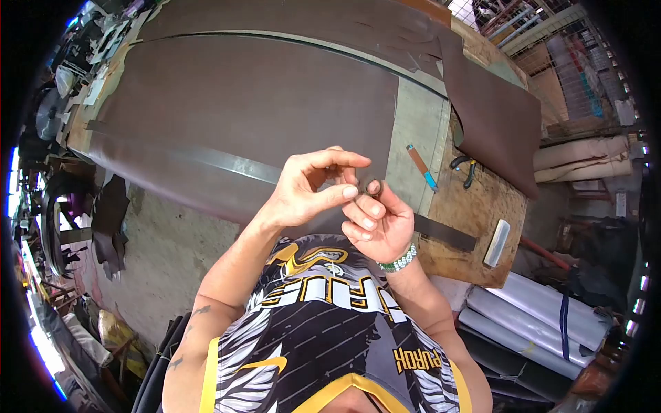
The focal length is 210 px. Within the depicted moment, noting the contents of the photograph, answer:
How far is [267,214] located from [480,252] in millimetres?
754

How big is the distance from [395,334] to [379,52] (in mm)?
746

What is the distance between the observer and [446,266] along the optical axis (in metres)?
0.619

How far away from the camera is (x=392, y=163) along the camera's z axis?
21.85 inches

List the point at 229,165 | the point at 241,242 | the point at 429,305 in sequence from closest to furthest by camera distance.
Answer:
1. the point at 241,242
2. the point at 429,305
3. the point at 229,165

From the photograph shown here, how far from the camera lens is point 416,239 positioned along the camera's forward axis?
22.69 inches

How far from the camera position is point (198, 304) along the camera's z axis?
11.26 inches

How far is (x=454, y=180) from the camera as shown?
0.605m

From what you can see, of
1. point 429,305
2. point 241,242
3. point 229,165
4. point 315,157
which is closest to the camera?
point 315,157

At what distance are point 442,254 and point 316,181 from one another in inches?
20.78

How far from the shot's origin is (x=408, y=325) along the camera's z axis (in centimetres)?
23.6

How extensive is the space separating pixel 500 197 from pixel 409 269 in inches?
25.37

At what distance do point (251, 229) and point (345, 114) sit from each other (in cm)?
40.4

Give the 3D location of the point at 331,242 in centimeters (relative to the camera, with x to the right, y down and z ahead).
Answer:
(-0.3, 5.4, 40.6)

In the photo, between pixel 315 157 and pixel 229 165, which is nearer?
pixel 315 157

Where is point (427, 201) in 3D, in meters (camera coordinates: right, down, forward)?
(0.276, -0.036, 0.576)

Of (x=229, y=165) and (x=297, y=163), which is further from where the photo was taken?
(x=229, y=165)

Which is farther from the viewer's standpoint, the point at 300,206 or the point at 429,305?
the point at 429,305

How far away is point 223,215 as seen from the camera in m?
0.525

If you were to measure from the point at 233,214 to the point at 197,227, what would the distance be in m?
1.029

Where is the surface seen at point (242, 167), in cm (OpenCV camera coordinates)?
(-23.6, -12.3, 51.0)

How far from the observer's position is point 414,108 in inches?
21.78

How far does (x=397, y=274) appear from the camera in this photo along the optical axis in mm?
321
